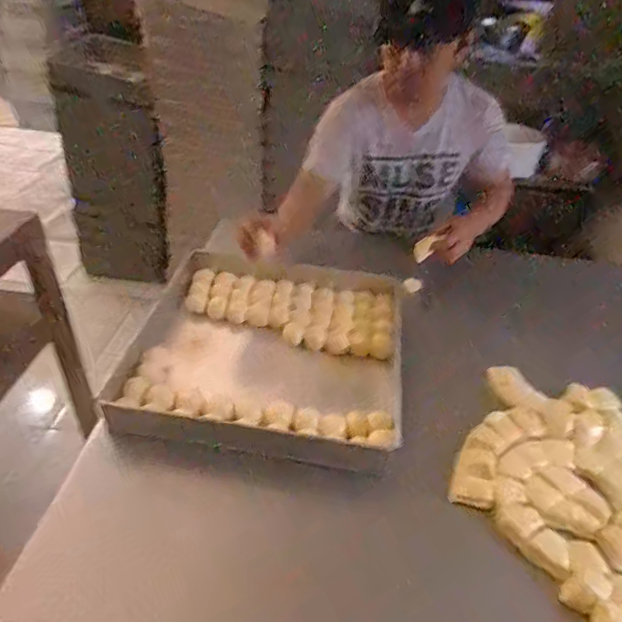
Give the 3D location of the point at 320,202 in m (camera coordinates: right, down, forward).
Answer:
(0.024, -0.264, 1.204)

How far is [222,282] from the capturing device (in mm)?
961

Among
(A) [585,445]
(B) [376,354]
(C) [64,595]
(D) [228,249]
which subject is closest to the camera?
(C) [64,595]

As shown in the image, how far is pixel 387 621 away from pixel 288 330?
1.578 feet

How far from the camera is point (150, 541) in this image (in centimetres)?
57.8

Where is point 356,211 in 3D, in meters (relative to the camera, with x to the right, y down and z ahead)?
(0.111, -0.244, 1.210)

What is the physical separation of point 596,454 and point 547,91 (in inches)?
30.49

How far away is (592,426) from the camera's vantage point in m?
0.754

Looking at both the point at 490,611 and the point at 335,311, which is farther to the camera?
the point at 335,311

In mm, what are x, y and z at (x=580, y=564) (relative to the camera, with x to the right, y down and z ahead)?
(318, 299, 584)

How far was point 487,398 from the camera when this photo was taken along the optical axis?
78.1cm

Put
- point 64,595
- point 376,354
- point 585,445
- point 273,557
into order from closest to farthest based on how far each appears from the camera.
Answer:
point 64,595
point 273,557
point 585,445
point 376,354

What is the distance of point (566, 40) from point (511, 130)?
19.4cm

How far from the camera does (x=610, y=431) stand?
746 mm

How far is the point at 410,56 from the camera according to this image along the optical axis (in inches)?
38.20

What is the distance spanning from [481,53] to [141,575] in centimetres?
106.9

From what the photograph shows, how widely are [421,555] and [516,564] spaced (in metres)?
0.112

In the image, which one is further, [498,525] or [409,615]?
[498,525]

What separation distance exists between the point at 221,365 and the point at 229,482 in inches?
10.91

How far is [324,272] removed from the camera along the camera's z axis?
40.72 inches

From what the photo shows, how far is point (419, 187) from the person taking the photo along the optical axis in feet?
3.824

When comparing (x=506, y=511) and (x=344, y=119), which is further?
(x=344, y=119)

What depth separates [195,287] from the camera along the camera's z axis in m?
0.944
